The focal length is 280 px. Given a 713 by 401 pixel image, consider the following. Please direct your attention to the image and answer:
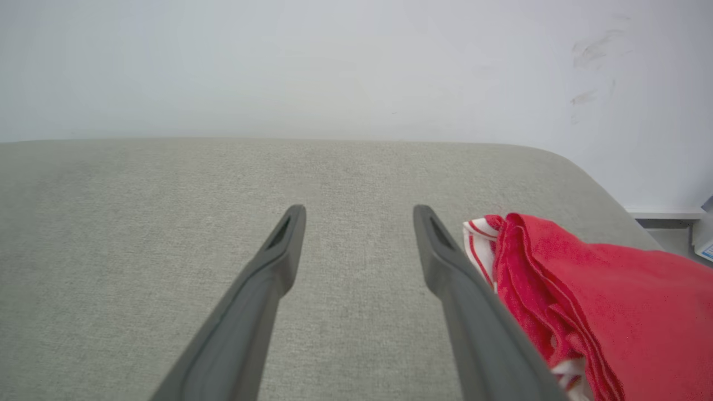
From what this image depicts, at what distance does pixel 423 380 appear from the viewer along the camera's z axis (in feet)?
0.57

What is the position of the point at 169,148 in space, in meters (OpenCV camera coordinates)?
(-0.281, -0.074, 0.405)

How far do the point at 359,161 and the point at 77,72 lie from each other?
0.63 m

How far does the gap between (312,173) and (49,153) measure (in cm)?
42.5

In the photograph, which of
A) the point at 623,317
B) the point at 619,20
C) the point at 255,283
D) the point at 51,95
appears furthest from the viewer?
the point at 51,95

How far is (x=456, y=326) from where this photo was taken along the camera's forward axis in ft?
0.23

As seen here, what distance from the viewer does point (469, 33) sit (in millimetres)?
465

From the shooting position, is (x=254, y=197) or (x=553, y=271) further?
(x=254, y=197)

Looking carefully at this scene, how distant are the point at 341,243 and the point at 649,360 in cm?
21.5

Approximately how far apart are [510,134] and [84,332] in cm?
69.6

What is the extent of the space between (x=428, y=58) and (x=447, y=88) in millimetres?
68

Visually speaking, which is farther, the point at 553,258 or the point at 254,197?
the point at 254,197

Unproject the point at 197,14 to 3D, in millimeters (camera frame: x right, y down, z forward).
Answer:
(-275, -318, 462)

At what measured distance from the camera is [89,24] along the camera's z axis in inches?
18.68

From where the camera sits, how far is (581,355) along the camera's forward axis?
0.530 feet

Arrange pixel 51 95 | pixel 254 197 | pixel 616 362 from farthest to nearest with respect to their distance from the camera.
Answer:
pixel 51 95
pixel 254 197
pixel 616 362

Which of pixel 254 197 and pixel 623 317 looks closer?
pixel 623 317

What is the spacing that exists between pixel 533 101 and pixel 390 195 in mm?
429

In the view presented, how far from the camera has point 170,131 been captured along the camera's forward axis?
60.7 centimetres

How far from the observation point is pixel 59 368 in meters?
0.17

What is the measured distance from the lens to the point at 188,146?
40.7 centimetres

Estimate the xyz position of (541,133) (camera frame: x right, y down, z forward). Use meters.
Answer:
(0.396, -0.136, 0.574)

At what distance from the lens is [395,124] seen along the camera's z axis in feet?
1.88
